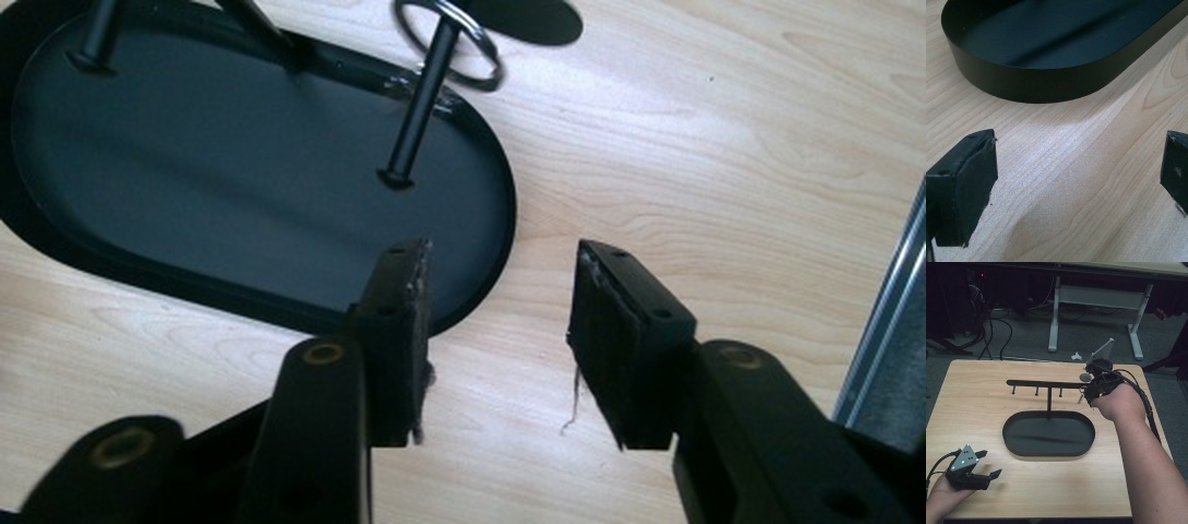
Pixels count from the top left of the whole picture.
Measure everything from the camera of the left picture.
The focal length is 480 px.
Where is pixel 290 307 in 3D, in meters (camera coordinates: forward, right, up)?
(0.290, -0.105, -0.027)

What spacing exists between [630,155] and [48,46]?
346 millimetres

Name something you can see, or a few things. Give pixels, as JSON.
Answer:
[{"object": "metal rail", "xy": [889, 317]}, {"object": "metal ring", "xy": [487, 75]}, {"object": "peg", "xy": [419, 102]}]

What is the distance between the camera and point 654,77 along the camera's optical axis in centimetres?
28.8

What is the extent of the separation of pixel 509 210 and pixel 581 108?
0.256ft

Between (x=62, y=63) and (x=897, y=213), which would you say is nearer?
(x=62, y=63)

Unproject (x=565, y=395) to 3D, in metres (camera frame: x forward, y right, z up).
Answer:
(0.306, 0.068, -0.086)

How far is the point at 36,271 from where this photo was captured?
0.287 m

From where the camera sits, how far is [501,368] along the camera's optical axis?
0.303 m

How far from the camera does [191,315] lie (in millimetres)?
292

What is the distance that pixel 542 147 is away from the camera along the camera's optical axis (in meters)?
0.289

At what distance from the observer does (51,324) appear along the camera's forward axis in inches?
11.44

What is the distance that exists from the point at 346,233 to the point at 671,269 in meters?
0.205

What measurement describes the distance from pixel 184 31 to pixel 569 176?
0.241 metres

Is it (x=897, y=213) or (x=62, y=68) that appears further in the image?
(x=897, y=213)

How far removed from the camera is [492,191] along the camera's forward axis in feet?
0.938

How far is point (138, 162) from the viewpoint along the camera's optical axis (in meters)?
0.280
